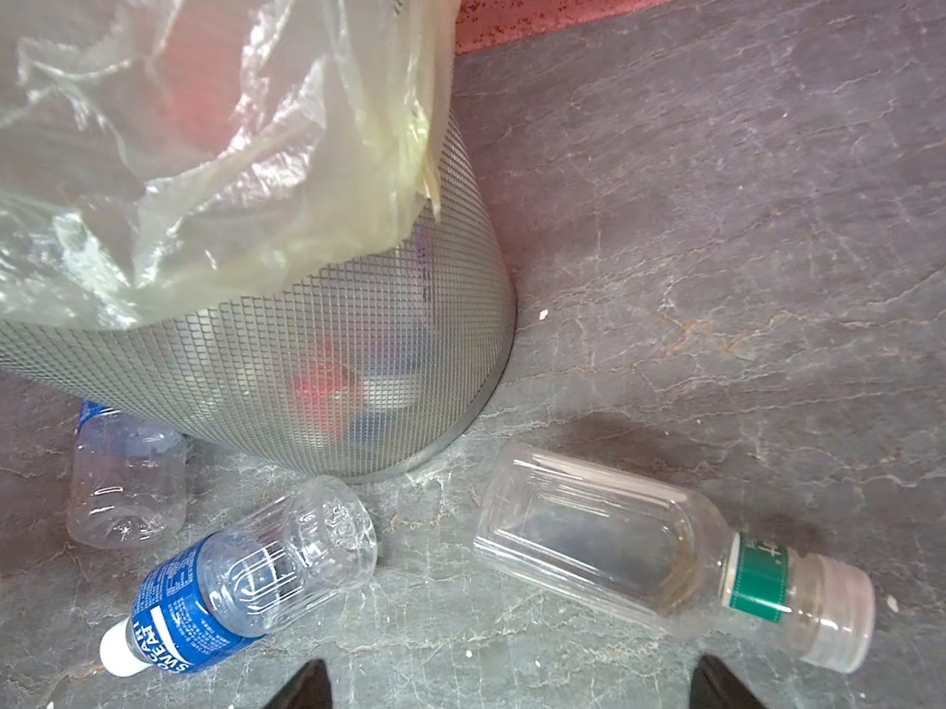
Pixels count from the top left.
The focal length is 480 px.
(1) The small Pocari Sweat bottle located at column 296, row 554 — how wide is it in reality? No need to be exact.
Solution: 59 mm
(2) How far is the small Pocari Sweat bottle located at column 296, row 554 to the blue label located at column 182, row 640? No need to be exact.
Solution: 78 mm
